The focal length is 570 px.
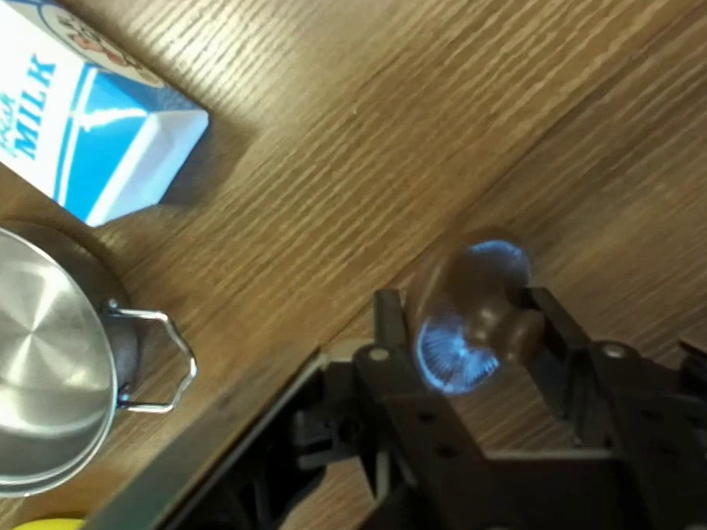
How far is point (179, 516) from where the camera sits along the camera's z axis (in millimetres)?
82

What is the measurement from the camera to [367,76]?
18.9 cm

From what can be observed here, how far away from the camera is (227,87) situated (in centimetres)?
19.5

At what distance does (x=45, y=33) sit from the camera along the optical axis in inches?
5.92

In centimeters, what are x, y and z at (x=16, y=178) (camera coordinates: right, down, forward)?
(-12.2, -3.1, 21.2)

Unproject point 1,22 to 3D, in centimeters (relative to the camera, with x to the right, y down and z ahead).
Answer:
(-9.1, -6.3, 15.1)

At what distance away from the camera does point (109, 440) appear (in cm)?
23.7

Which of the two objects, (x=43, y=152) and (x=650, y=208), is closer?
(x=43, y=152)

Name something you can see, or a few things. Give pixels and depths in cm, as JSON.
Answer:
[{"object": "small bottle", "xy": [461, 296], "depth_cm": 15.6}]

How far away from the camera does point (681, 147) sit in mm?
182

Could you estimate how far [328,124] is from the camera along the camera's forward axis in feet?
0.637

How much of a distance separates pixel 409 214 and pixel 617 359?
9.2cm

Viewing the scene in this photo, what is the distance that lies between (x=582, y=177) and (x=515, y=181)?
22 mm

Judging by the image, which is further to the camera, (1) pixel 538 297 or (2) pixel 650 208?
(2) pixel 650 208

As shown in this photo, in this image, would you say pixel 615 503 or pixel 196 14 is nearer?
pixel 615 503

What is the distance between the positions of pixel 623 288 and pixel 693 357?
7.5 centimetres

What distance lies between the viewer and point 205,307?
21.6cm

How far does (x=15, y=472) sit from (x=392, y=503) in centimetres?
18.2
